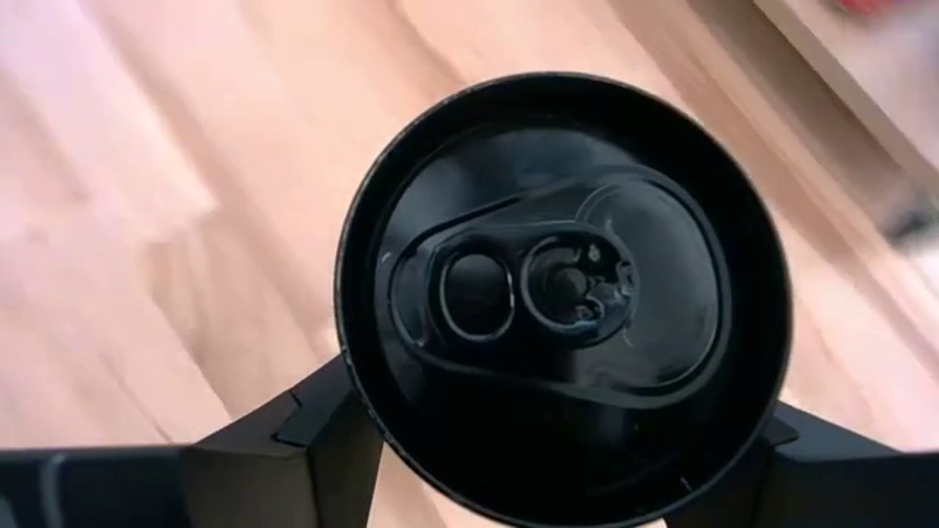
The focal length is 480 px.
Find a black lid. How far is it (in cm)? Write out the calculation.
Pixel: (555, 251)
Edge pixels: (338, 299), (787, 299)
Size in the image = 787 - 338 = 449 px
Physical size ≈ 5.6 cm
Depth = focal length * physical size / size in the image = 480 * 5.6 / 449 = 6.0 cm
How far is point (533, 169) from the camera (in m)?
0.067
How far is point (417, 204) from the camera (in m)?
0.066
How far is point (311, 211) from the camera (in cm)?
23.8
